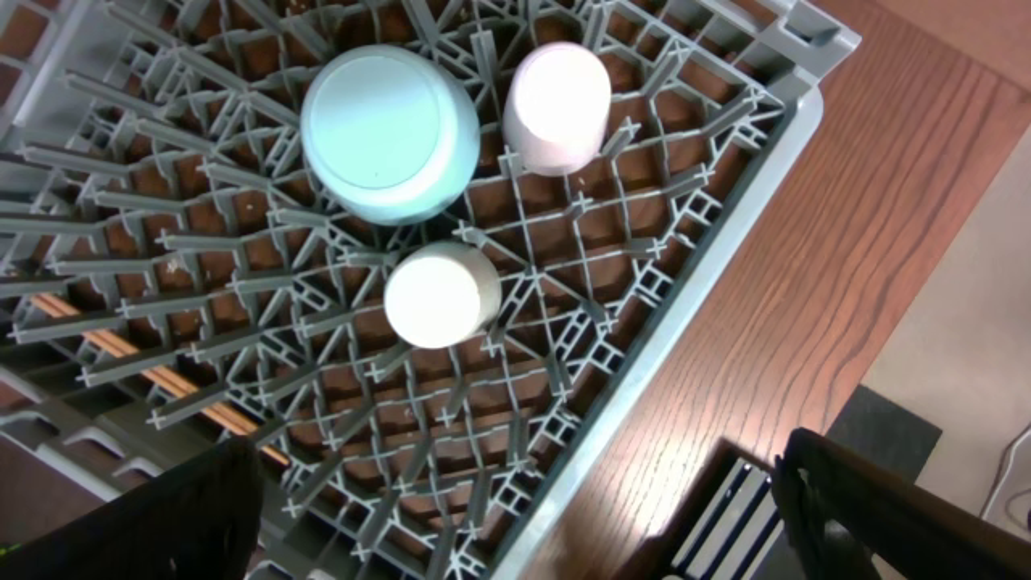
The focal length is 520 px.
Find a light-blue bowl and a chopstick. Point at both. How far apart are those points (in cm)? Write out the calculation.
Light-blue bowl: pixel (389, 113), depth ≈ 31.8 cm
Chopstick: pixel (173, 384), depth ≈ 41.3 cm
Difference across the image ≈ 26.7 cm
Depth difference = 41.3 − 31.8 = 9.5 cm
Total distance = √(difference across the image² + depth difference²) = √(26.7² + 9.5²) = 28.3 cm
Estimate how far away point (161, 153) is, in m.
0.413
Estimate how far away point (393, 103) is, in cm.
31.7
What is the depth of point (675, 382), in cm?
42.0
